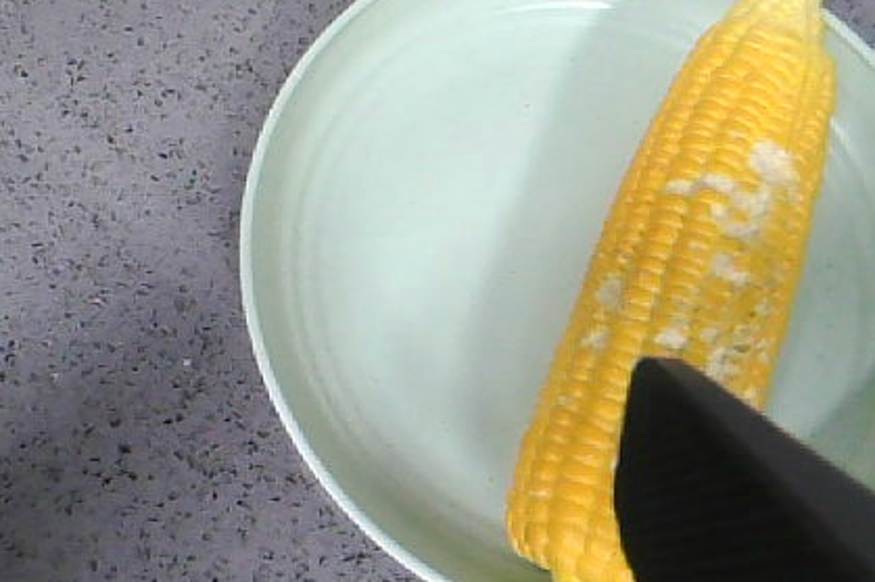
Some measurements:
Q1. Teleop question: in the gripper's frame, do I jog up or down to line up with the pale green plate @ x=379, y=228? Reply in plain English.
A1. It's down in the gripper's frame.

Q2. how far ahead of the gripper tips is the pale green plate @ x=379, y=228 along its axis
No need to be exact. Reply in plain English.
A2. 0.16 m from the fingertips.

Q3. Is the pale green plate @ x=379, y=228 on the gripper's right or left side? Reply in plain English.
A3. Easy: right.

